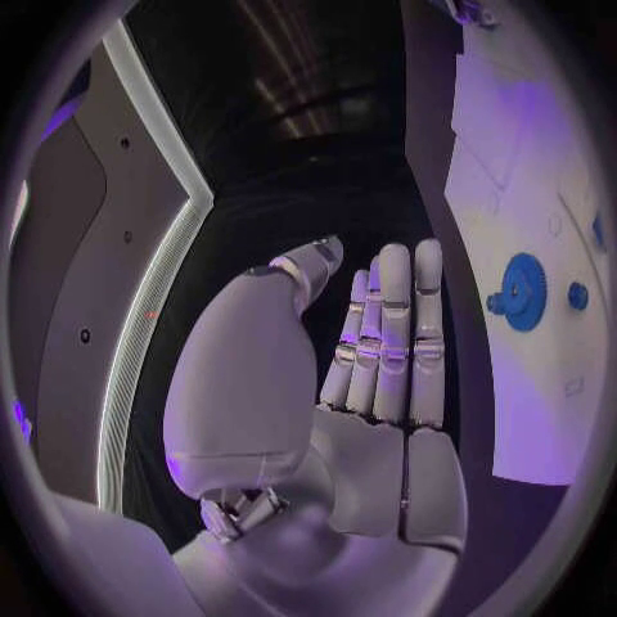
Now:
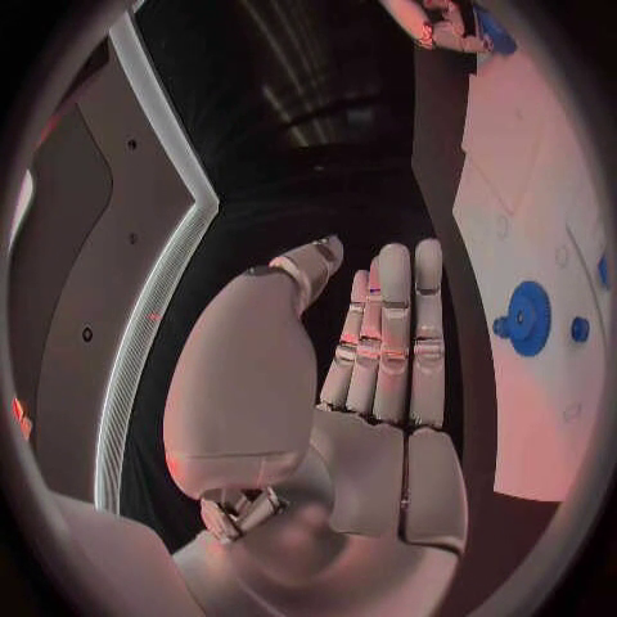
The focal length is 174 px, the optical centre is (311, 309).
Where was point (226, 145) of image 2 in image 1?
[220, 140]
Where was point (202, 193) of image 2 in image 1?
[196, 189]
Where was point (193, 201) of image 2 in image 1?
[187, 197]
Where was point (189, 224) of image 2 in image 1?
[184, 220]
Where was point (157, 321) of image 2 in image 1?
[154, 319]
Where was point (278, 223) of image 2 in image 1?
[272, 214]
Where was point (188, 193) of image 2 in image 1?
[182, 189]
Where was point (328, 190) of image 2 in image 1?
[322, 180]
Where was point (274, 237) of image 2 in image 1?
[269, 228]
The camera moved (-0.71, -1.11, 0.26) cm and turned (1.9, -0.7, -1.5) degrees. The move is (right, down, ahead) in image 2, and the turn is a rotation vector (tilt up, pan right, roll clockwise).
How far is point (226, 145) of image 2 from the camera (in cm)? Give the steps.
Match in image 1: (220, 140)
Lens distortion: too large to triangulate
Depth ≈ 101.8 cm
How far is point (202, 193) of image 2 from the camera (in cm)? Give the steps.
Match in image 1: (196, 189)
Lens distortion: too large to triangulate
Depth ≈ 130.1 cm
